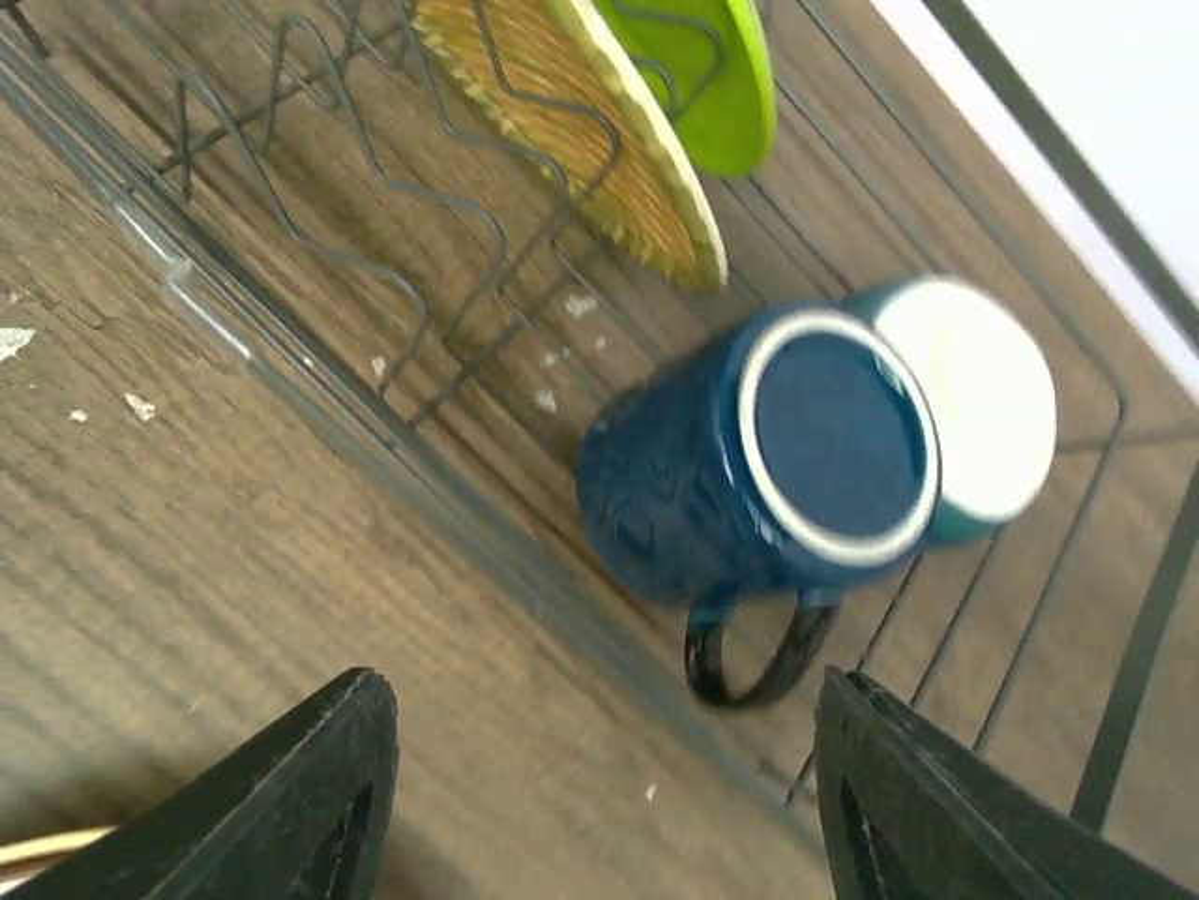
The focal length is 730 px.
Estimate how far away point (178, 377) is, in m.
0.235
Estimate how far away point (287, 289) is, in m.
0.254
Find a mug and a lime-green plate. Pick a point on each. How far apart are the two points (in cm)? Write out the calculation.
Mug: at (772, 467), depth ≈ 18.8 cm
Lime-green plate: at (725, 126), depth ≈ 25.8 cm
Offset in the image plane ≈ 11.9 cm
Depth offset = 25.8 - 18.8 = 7.0 cm
Total distance = √(offset in the image plane² + depth offset²) = √(11.9² + 7.0²) = 13.8 cm
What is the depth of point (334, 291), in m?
0.261
